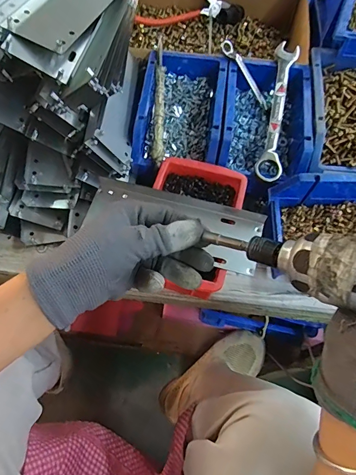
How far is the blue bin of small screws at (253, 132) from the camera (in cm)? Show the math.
Edge pixels: (274, 61), (258, 211)
True span ≈ 18.8 cm
Span in the image = √((274 − 258)² + (211 − 61)²) = 151 px
Focal length ≈ 350 px
Distance = focal length × true span ÷ span in the image = 350 × 18.8 ÷ 151 = 43.6 cm
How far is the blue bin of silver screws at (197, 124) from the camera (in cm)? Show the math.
Edge pixels: (167, 52), (150, 186)
True span ≈ 17.3 cm
Span in the image = √((167 − 150)² + (186 − 52)²) = 135 px
Distance = focal length × true span ÷ span in the image = 350 × 17.3 ÷ 135 = 44.9 cm
